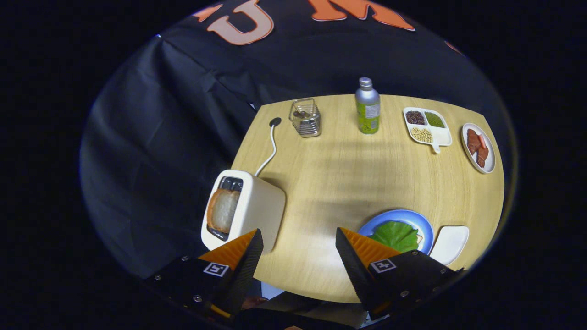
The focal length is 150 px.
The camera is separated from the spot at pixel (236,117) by 87.5 centimetres.
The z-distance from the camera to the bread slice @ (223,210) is 27.3 centimetres.
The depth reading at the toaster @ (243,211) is 26.7 centimetres.
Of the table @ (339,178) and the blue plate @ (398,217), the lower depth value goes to the blue plate.
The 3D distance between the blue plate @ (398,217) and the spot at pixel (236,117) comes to 101.8 centimetres.
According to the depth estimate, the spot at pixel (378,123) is 36.0 centimetres from the camera.
